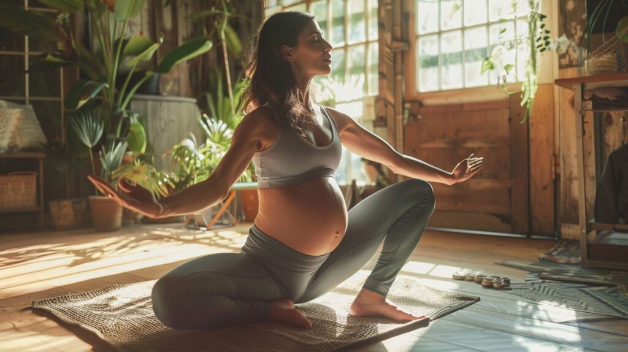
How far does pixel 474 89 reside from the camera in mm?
4160

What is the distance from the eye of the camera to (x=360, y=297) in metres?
1.93

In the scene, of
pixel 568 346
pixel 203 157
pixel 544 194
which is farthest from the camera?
pixel 203 157

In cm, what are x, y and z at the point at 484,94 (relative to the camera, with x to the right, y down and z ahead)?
(127, -61, 413)

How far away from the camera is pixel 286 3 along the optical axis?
562 cm

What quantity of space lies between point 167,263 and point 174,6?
380 cm

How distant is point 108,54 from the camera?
4871 mm

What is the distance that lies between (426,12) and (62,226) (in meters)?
3.54

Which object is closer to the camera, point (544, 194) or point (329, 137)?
point (329, 137)

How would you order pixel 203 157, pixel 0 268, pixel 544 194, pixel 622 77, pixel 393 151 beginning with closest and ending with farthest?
pixel 393 151
pixel 622 77
pixel 0 268
pixel 544 194
pixel 203 157

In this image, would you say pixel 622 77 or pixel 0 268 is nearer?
pixel 622 77

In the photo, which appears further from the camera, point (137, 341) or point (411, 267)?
point (411, 267)

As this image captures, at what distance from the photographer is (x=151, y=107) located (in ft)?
17.6

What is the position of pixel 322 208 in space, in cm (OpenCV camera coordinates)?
(3, 10, 171)

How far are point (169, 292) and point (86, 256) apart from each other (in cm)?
212

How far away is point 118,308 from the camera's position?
2111 millimetres

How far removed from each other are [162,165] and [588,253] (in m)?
3.86

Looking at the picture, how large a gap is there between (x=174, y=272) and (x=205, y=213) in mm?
3073

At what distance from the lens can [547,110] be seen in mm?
3869

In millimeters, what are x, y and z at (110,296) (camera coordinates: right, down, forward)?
(-848, 501, 2307)

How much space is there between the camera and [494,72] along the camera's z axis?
13.3 feet

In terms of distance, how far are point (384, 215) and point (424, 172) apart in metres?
0.27

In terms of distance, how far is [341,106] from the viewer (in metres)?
5.11
